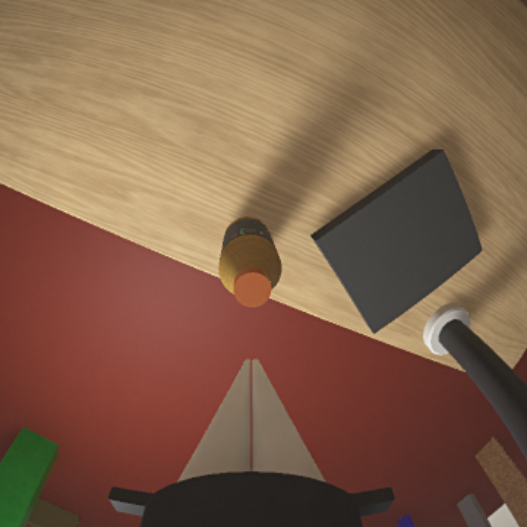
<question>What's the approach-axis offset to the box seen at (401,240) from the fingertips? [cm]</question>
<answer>23.1 cm</answer>
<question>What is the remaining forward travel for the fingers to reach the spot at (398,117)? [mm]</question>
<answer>260 mm</answer>
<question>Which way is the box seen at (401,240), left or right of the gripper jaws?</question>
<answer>right</answer>
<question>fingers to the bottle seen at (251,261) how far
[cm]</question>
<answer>11.8 cm</answer>
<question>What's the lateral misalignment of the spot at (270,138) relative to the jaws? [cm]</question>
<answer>right 2.2 cm</answer>
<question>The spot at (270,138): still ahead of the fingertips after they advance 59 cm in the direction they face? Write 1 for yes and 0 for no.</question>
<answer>0</answer>
